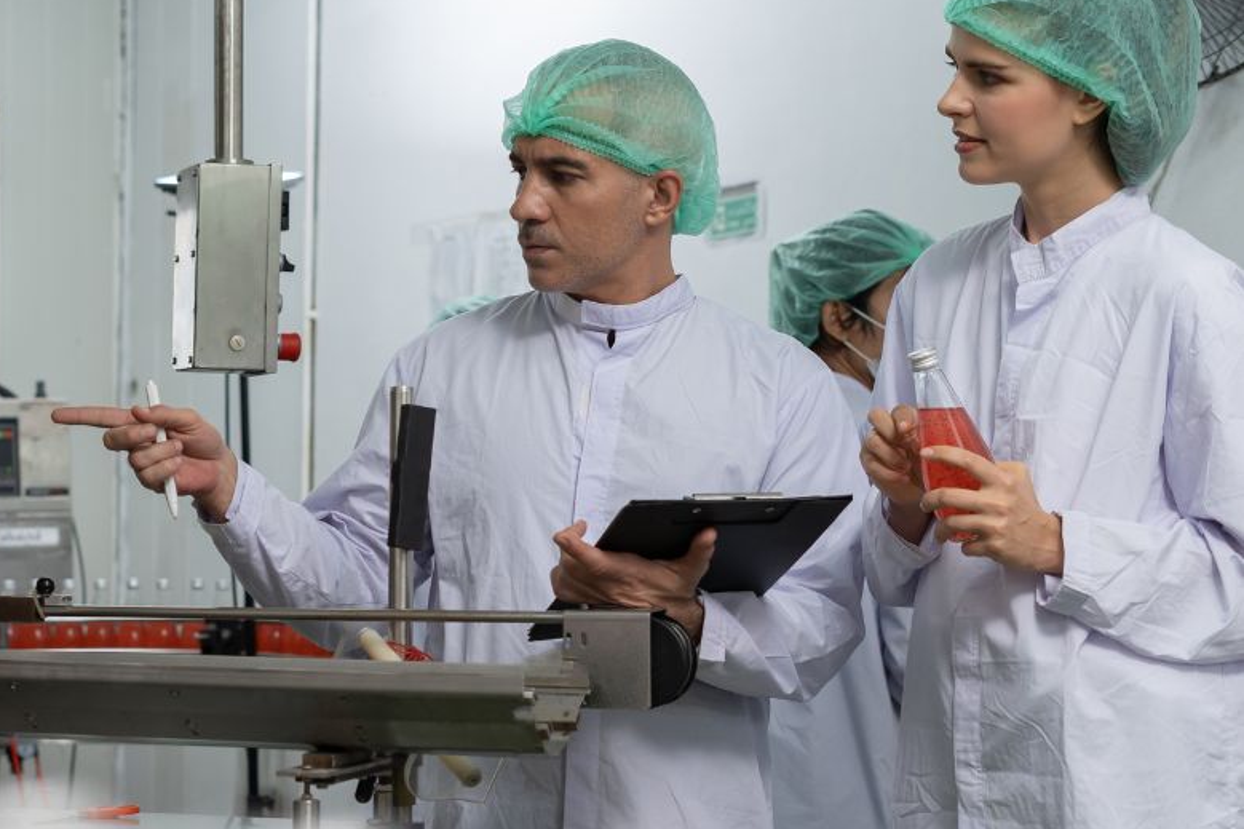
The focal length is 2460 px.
Q1. Depth reading at the clipboard?
(A) 2.51m
(B) 19.93m
(C) 5.01m
(D) 9.99m
A1. (A) 2.51m

Q2. Work out how far the glass bottle located at <944, 428> is from the machine control box located at <227, 269>.
(A) 0.74m
(B) 1.19m
A2. (A) 0.74m

Q3. What's the overall length of the machine control box?
(A) 0.14m
(B) 0.45m
(C) 0.30m
(D) 0.20m
A3. (D) 0.20m

